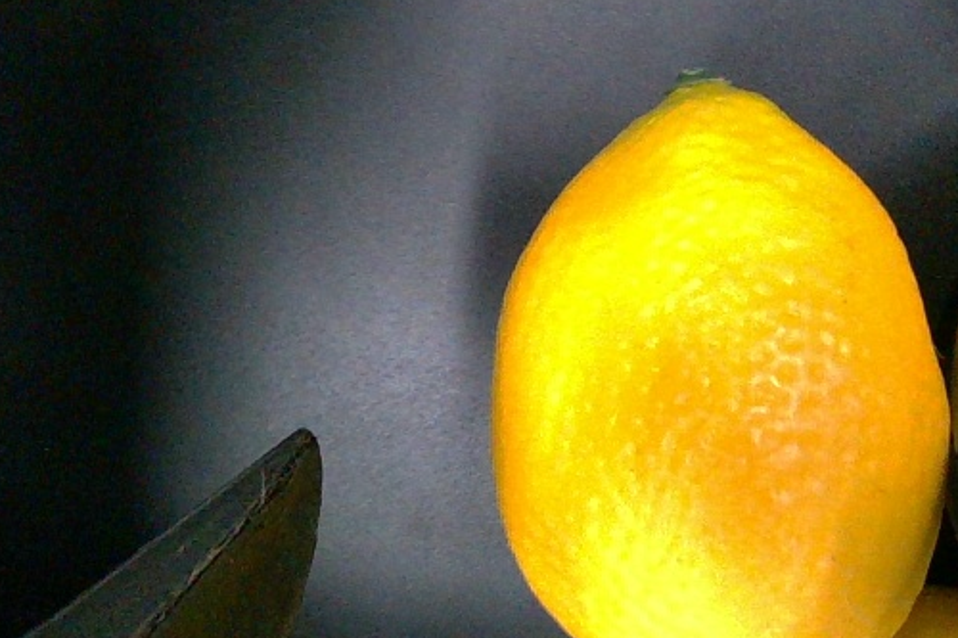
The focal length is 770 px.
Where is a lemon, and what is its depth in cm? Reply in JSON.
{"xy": [725, 380], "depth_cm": 8.1}
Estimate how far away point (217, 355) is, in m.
0.151
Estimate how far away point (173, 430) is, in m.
0.156
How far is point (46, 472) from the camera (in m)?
0.161
